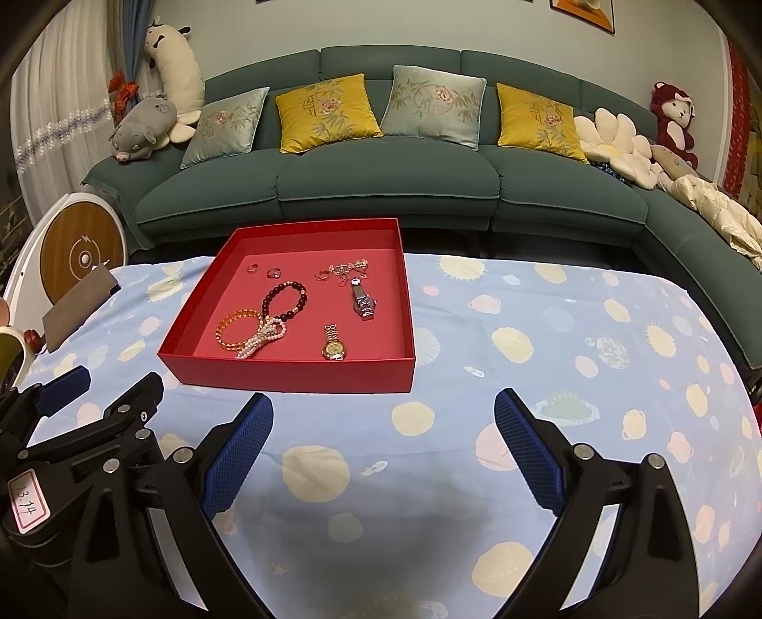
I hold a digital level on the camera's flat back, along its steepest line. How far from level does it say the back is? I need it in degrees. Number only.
47
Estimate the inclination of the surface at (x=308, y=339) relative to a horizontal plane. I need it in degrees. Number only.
2
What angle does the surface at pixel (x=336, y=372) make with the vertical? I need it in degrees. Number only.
0
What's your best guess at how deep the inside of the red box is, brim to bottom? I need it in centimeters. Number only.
4.6
